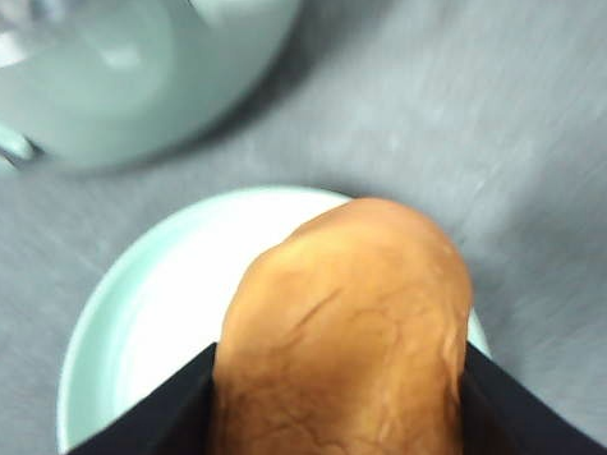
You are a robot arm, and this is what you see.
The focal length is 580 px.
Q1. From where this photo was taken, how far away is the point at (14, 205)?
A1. 13.1 inches

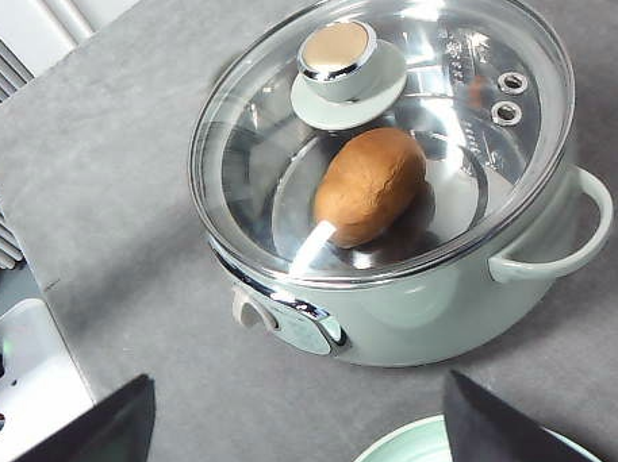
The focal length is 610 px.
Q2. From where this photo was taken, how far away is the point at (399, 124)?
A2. 19.1 inches

